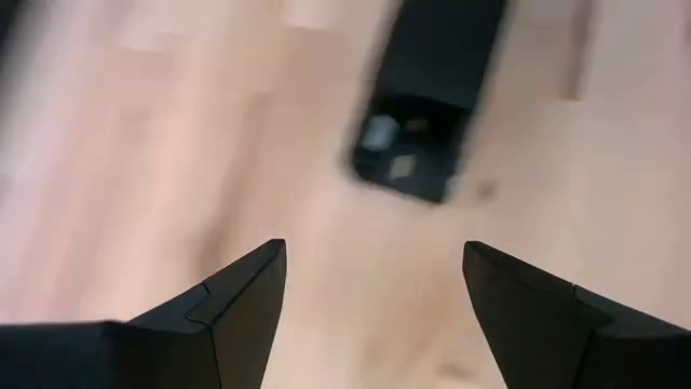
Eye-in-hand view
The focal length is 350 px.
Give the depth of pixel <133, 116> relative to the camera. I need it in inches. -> Roughly 8.2 inches.
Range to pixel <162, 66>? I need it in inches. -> I'd estimate 8.3 inches.
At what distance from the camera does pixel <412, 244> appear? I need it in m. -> Estimated at 0.180 meters.
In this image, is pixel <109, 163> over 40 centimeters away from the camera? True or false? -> false
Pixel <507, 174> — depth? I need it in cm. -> It's roughly 18.1 centimeters from the lens.
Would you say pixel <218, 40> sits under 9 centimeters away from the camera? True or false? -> false
